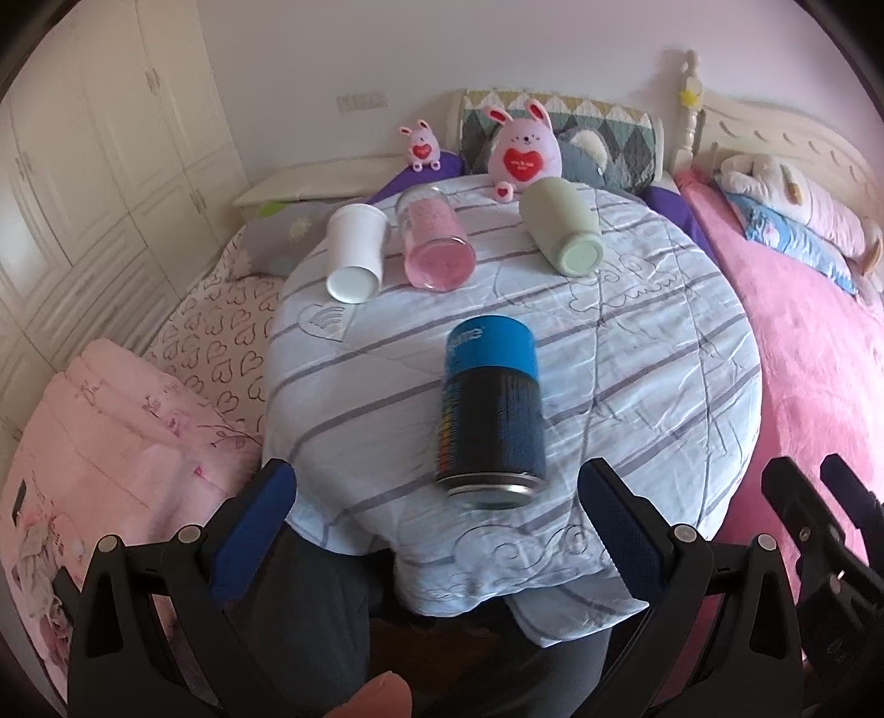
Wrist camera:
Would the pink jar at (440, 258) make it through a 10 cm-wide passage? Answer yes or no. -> yes
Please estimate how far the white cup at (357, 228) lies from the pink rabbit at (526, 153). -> 28.2 cm
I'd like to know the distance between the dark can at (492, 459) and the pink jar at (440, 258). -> 20.5 cm
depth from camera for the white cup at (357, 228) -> 32.3 cm
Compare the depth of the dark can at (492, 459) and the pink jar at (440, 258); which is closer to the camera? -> the dark can
